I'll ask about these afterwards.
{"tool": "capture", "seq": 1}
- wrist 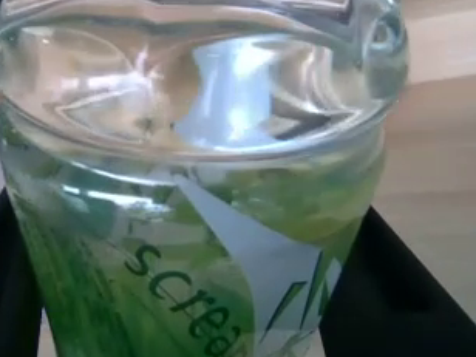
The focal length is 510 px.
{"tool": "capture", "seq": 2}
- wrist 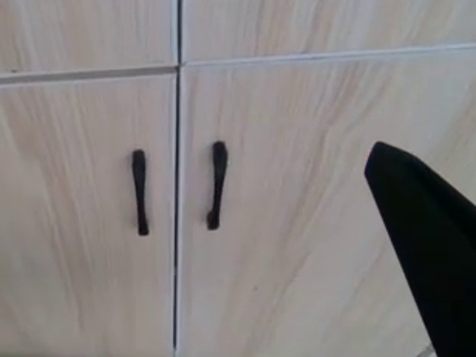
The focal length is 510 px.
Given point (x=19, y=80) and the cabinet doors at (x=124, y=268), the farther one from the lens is the cabinet doors at (x=124, y=268).
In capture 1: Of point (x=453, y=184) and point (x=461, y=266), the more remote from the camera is point (x=453, y=184).
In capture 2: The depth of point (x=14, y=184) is 0.498 meters.
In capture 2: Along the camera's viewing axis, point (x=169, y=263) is 0.696 meters out.
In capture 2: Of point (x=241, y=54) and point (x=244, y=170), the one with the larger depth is point (x=244, y=170).
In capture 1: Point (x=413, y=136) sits 0.561 meters from the camera.
